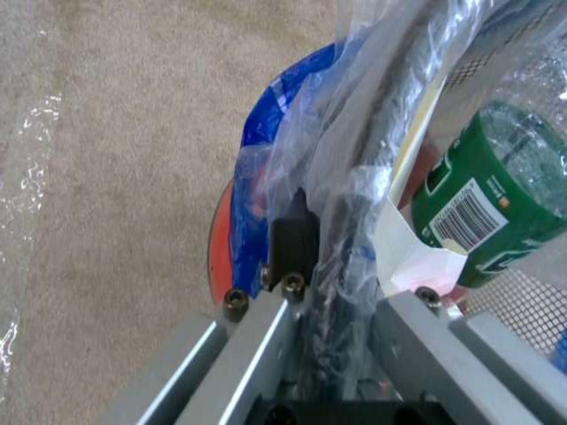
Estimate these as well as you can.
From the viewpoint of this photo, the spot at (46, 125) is 38 centimeters away.
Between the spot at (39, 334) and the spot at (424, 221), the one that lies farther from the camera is the spot at (39, 334).
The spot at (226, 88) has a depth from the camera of 52 centimeters.
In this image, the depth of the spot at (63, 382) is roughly 32 centimeters.
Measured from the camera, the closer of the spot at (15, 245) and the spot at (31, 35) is the spot at (15, 245).
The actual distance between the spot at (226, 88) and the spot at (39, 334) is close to 38 centimeters.
